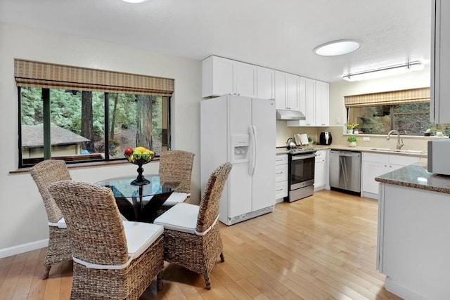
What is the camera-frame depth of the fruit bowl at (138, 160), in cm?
232.6
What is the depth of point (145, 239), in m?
1.79
